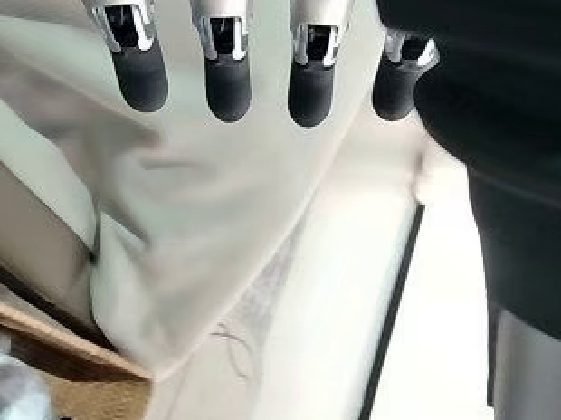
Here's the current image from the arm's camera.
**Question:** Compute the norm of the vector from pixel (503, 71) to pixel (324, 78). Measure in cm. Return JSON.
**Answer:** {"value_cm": 11.7}

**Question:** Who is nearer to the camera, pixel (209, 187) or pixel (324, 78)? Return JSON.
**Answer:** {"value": "pixel (324, 78)"}

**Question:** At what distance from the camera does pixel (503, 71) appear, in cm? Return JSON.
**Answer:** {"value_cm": 6.3}

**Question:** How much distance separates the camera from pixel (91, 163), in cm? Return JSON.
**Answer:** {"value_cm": 43.4}

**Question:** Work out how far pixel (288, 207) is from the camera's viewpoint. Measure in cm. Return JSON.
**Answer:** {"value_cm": 53.8}

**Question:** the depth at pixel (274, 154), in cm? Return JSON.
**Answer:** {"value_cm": 48.8}

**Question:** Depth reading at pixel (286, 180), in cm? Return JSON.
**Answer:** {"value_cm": 51.6}

